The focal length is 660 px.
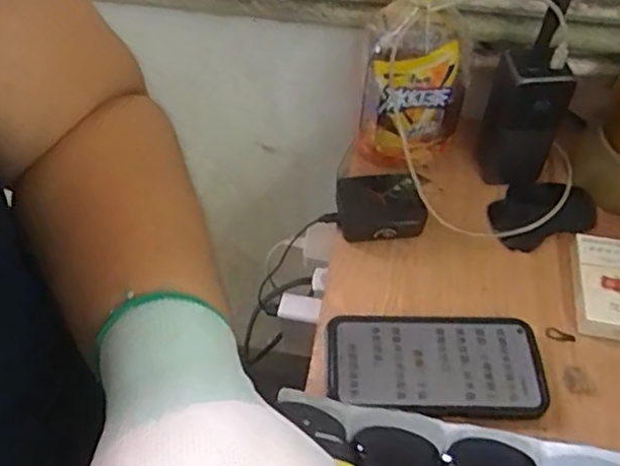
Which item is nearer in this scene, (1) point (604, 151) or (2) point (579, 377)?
(2) point (579, 377)

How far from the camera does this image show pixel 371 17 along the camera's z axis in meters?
0.608

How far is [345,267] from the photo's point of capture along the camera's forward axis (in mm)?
589

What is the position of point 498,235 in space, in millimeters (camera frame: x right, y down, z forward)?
(171, 1, 601)

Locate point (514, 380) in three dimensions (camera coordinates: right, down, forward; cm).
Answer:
(15.6, 11.2, 51.1)

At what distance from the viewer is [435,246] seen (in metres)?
0.592

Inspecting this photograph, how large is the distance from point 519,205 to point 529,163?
0.269ft

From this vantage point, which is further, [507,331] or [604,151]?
[604,151]

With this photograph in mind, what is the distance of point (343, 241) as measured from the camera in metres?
0.594

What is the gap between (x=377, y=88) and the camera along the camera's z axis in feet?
1.882

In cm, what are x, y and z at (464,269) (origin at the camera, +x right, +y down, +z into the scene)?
(13.4, 3.1, 57.9)

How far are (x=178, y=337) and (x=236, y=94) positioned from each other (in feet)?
1.806

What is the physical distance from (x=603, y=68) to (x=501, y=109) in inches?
5.27

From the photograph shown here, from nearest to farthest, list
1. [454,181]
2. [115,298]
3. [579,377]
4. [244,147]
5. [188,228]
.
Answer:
[115,298]
[188,228]
[579,377]
[454,181]
[244,147]

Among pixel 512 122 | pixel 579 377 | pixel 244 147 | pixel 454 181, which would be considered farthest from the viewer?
pixel 244 147

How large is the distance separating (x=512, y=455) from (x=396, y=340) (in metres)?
0.132

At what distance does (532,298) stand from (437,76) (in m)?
0.204

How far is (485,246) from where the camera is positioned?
58.9 cm

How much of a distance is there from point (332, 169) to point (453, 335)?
32.0 cm

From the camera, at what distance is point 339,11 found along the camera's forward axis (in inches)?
24.12

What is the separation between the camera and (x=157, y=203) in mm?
298

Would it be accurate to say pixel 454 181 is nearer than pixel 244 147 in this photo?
Yes

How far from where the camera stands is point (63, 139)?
0.974ft
